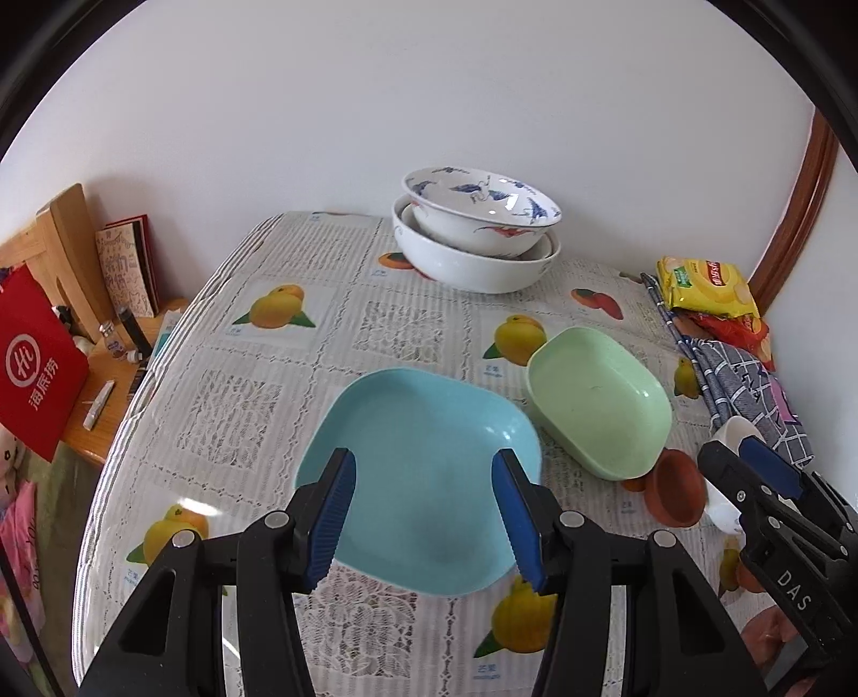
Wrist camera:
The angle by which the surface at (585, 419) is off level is 0°.
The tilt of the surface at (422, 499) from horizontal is 2°.
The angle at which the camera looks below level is 47°.
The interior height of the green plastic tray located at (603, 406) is 3 cm.
